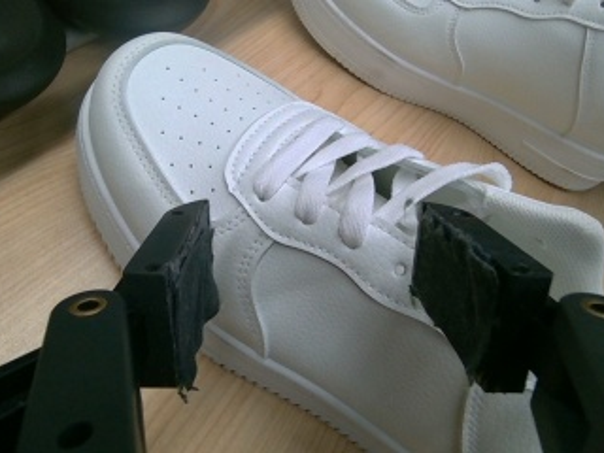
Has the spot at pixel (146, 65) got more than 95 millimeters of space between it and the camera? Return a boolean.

True

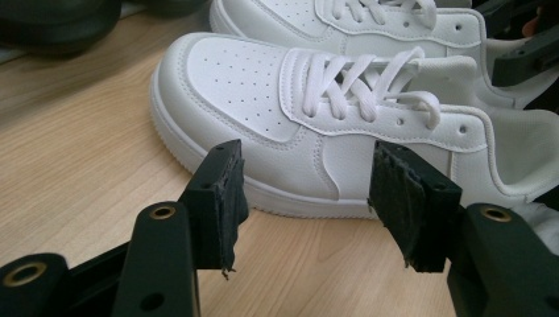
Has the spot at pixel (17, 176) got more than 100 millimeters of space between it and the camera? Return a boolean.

True

